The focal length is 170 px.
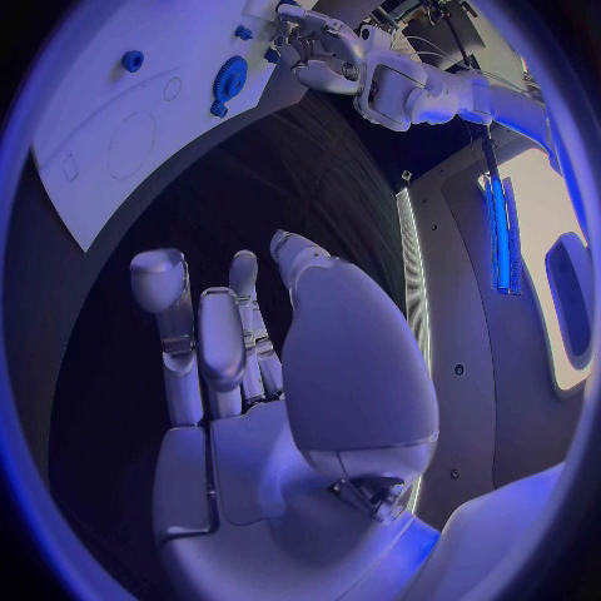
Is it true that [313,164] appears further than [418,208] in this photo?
No

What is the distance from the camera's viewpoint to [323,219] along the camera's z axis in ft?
3.035

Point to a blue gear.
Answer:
[229, 78]

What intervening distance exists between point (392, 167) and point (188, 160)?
10.316 feet

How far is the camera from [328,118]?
1466 mm

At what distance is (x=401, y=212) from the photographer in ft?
7.071

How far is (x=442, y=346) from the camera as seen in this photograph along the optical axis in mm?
1052

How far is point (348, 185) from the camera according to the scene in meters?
1.248

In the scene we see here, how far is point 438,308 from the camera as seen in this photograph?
3.951 ft

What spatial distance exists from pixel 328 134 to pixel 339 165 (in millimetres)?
361

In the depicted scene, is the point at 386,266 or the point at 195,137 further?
the point at 386,266

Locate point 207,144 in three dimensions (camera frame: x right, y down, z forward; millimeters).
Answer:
(-175, -248, 255)

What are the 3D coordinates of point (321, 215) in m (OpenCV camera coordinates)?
(0.147, -0.386, 0.916)

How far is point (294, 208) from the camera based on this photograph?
79.5cm

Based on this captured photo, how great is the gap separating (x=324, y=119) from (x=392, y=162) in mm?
1565

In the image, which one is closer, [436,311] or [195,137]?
[195,137]

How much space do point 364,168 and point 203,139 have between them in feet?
6.687

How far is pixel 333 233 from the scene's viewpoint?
95.6cm
